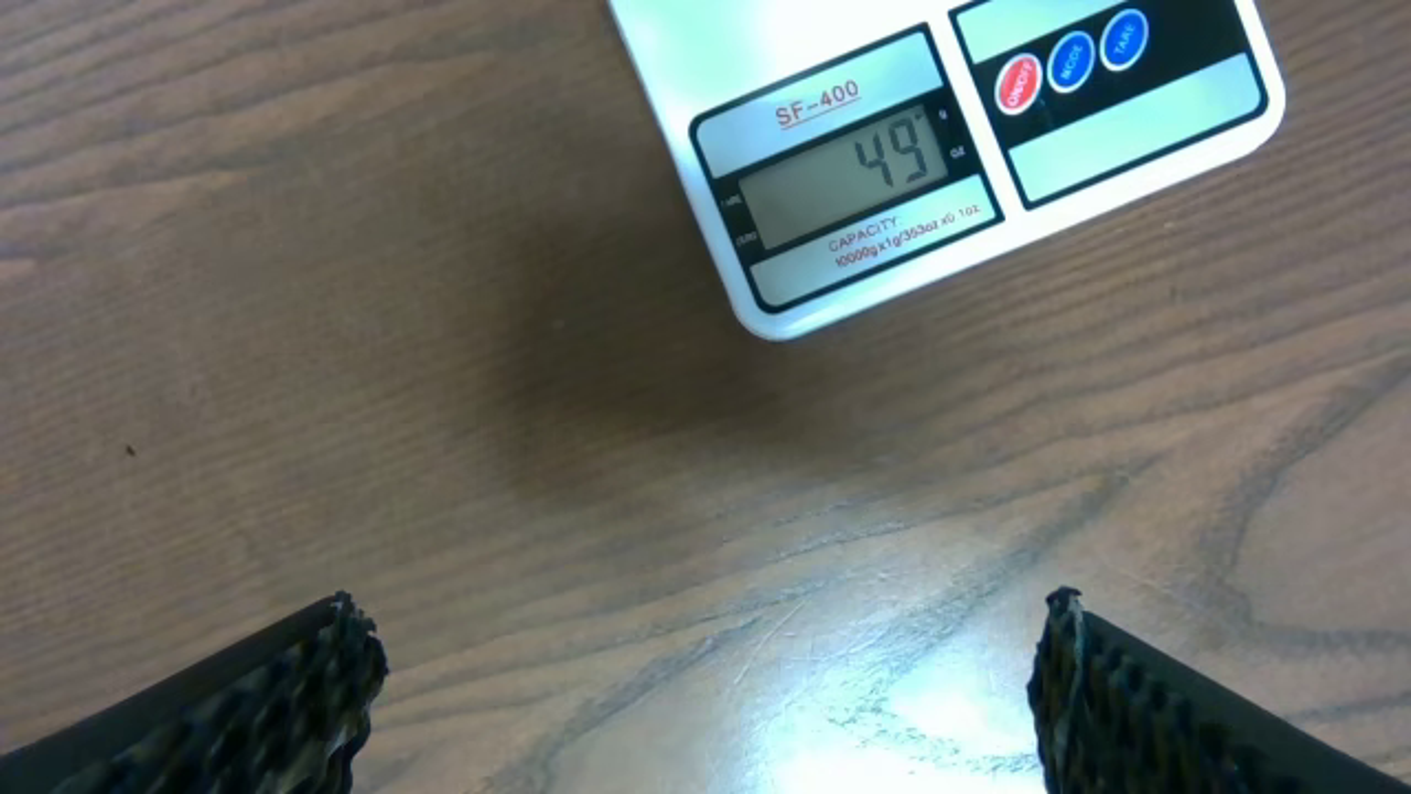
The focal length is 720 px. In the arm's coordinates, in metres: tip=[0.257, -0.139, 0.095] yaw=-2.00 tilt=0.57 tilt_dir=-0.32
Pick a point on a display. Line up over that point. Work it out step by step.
Display: at (869, 166)
Spot straight below the gripper: (728, 560)
Gap right in the picture ≈ 0.037 m
Gap up in the picture ≈ 0.103 m
Picture right, in the arm's axes = (cos(yaw), sin(yaw)) = (cos(-2.00), sin(-2.00)) = (-0.416, -0.909)
Picture up, in the arm's axes = (-sin(yaw), cos(yaw)) = (0.909, -0.416)
Move = gap right * picture right + gap up * picture up = 0.037 * (-0.416, -0.909) + 0.103 * (0.909, -0.416) = (0.078, -0.076) m
Target = tip + move = (0.257, -0.139) + (0.078, -0.076) = (0.335, -0.215) m
Length of the move = sqrt(0.078^2 + (-0.076)^2) = 0.109 m
Lined up to begin with (within 0.02 m)? 0.109 >= 0.02, so no
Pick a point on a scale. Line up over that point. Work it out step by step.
Scale: at (905, 133)
Spot straight below the gripper: (728, 560)
Gap right in the picture ≈ 0.046 m
Gap up in the picture ≈ 0.111 m
Picture right, in the arm's axes = (cos(yaw), sin(yaw)) = (cos(-2.00), sin(-2.00)) = (-0.416, -0.909)
Picture up, in the arm's axes = (-sin(yaw), cos(yaw)) = (0.909, -0.416)
Move = gap right * picture right + gap up * picture up = 0.046 * (-0.416, -0.909) + 0.111 * (0.909, -0.416) = (0.082, -0.088) m
Target = tip + move = (0.257, -0.139) + (0.082, -0.088) = (0.339, -0.227) m
Length of the move = sqrt(0.082^2 + (-0.088)^2) = 0.120 m
Lined up to begin with (within 0.02 m)? 0.120 >= 0.02, so no
